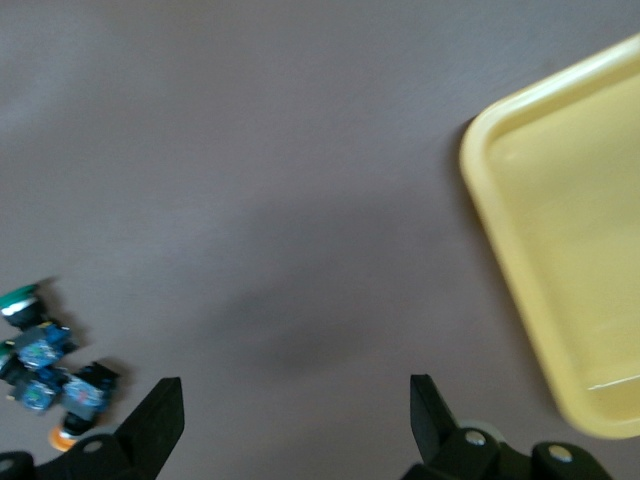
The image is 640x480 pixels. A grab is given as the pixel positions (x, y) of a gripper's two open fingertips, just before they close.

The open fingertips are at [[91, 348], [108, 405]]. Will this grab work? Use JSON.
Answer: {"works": false, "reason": "finger_hits_object"}

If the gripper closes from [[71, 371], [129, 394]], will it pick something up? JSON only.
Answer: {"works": true}

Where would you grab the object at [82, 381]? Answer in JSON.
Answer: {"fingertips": [[88, 434], [98, 360]]}

